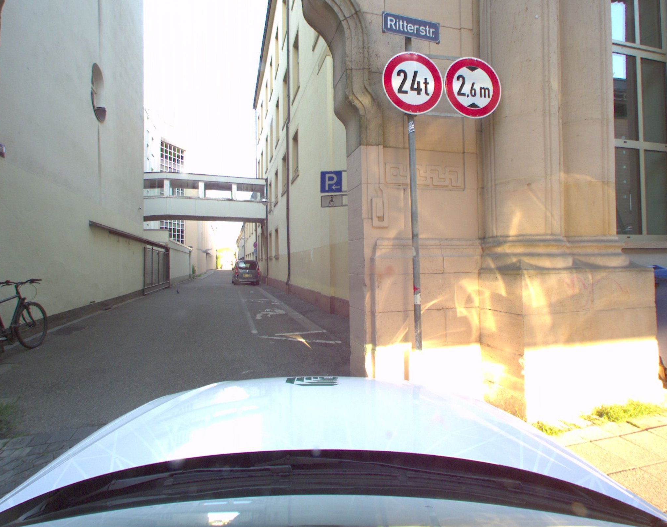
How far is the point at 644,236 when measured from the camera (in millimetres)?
4765

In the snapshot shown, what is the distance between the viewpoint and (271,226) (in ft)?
64.4

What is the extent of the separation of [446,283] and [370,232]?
93cm

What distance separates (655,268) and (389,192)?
121 inches

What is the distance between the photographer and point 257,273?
22.1 meters

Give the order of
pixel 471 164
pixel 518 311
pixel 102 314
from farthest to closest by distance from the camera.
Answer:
pixel 102 314 → pixel 471 164 → pixel 518 311

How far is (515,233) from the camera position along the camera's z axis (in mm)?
3255

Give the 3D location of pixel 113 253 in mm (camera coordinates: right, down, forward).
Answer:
(-6762, -317, 9214)

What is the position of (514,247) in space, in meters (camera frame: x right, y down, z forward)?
(1.71, -0.15, 3.21)

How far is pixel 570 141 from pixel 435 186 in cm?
142

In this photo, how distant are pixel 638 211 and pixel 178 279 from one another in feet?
75.8

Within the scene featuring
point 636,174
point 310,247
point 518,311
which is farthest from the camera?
point 310,247

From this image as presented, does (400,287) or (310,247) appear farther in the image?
(310,247)

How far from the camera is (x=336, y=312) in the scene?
7916mm

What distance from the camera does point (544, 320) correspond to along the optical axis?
3.10m

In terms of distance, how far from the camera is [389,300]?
316 cm

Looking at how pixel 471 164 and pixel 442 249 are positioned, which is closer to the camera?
pixel 442 249

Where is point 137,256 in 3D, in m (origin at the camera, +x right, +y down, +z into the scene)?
(-7.71, -0.27, 11.88)

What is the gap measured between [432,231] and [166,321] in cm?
623

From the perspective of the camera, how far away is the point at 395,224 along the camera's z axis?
3.31 metres

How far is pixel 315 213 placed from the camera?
9.73 m

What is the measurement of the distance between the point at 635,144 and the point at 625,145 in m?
0.19

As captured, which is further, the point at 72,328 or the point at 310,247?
the point at 310,247
